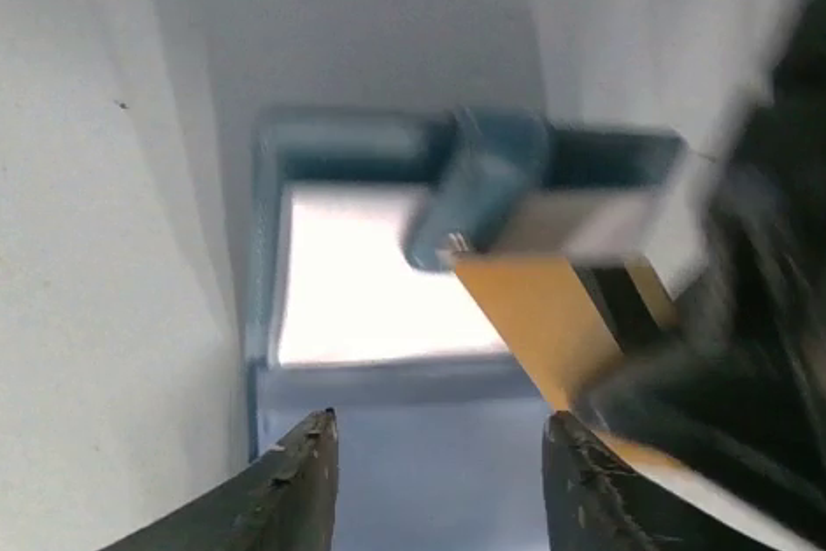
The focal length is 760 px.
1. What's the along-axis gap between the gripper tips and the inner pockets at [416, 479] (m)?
Estimated 0.030 m.
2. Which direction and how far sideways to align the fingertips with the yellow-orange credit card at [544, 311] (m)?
0.024 m to the right to line up with the yellow-orange credit card at [544, 311].
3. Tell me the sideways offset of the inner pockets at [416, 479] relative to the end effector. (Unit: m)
That's 0.008 m to the left.
